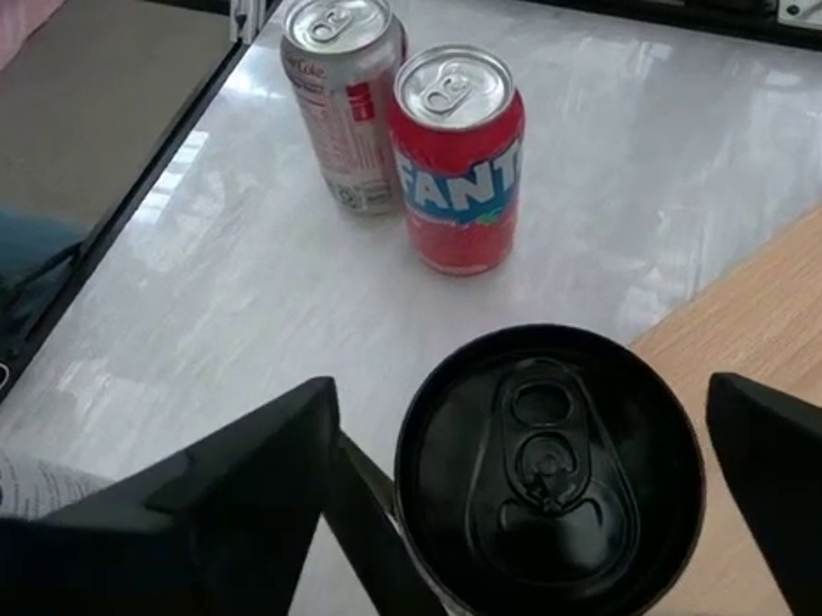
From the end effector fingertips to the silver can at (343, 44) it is 22 centimeters.
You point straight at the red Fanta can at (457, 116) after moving 1 centimeter left and 5 centimeters up.
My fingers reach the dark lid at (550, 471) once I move 0 centimeters right, 1 centimeter down and 1 centimeter back.
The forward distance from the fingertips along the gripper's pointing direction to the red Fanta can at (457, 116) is 16 centimeters.
